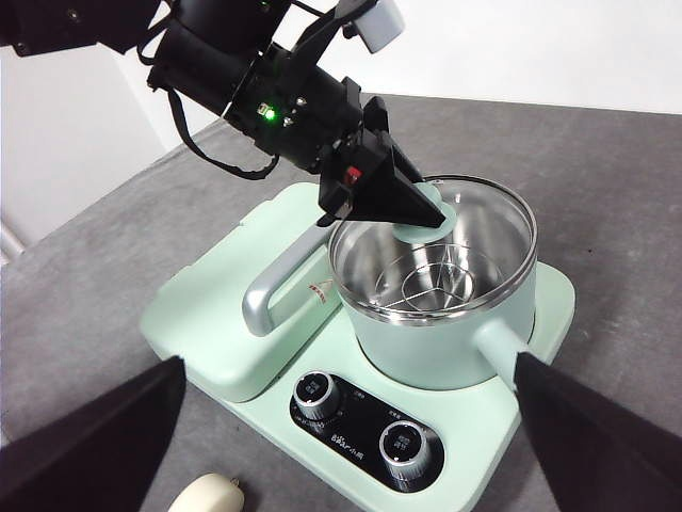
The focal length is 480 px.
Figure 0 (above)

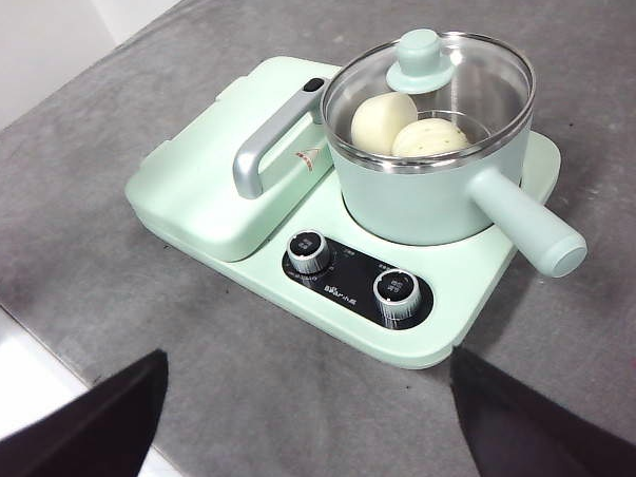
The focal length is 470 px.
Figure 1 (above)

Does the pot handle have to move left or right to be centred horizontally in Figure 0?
left

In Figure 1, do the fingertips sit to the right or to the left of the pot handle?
left

